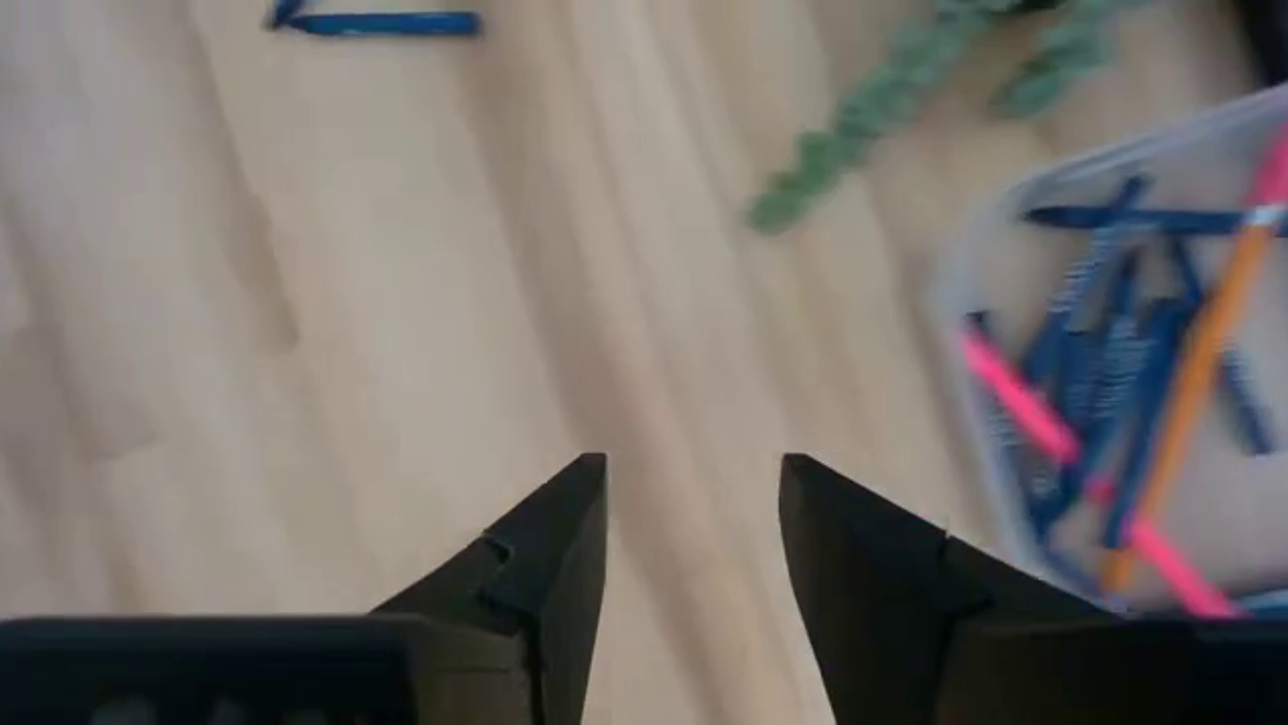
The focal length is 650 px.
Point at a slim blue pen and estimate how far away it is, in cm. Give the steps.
Pixel: (1083, 272)
Edges: (1026, 379), (1138, 176)
Size in pixels = √((1138 - 1026)² + (379 - 176)²) = 232 px
Actual size ≈ 8.2 cm
Distance from the camera = focal length · actual size / size in pixels = 650 · 8.2 / 232 = 23.0 cm
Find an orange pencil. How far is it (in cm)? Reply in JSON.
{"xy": [1222, 311], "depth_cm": 21.5}
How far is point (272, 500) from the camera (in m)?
0.303
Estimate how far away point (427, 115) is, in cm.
27.9
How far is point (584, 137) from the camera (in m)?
0.268
